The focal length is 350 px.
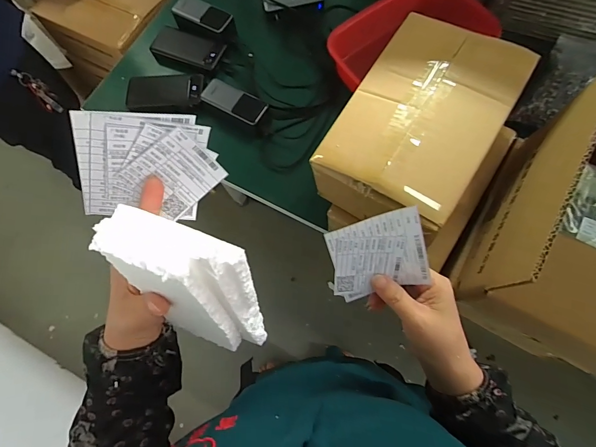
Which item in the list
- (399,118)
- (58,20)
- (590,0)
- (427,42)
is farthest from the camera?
(58,20)

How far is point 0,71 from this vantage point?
2.552 feet

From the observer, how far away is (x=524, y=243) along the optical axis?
0.32 metres

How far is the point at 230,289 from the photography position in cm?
23.5

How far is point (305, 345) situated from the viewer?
4.364 feet

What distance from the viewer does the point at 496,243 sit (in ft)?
1.27

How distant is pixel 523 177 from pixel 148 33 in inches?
31.06

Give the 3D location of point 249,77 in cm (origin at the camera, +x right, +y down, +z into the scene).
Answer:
(-10.3, -30.8, 73.2)

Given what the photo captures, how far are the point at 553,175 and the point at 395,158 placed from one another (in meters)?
0.15

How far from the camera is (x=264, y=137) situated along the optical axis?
26.69 inches

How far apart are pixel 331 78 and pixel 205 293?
61.9cm

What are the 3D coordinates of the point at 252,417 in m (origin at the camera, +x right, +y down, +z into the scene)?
(-0.039, 0.165, 0.295)

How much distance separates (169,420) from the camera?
0.36 m

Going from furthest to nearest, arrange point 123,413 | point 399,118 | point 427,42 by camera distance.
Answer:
point 427,42, point 399,118, point 123,413

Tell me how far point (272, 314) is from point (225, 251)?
4.057ft

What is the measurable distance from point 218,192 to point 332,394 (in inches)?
47.75

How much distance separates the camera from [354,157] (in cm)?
40.1

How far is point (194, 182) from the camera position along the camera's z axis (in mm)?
282

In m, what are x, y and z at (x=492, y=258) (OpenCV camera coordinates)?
(0.210, 0.038, 0.375)

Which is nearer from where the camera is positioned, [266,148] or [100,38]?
[266,148]

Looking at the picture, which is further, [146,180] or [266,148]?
[266,148]

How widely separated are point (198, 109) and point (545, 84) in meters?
0.66

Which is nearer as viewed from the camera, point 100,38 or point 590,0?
point 590,0
